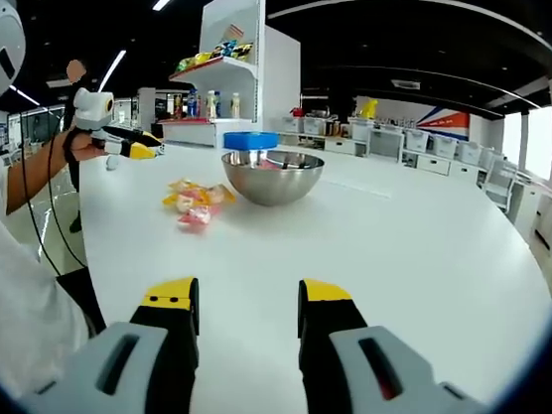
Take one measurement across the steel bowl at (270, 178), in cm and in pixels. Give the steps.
Actual size: about 15.5 cm
Opposite edges: (228, 178), (318, 178)
Size in pixels = 318 - 228 = 90 px
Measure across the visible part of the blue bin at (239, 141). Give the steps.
Actual size: about 30.8 cm
Opposite edges: (224, 141), (277, 141)
Size in pixels = 277 - 224 = 53 px
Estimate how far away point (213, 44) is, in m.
1.466
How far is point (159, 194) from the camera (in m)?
0.453
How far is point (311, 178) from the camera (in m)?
0.340
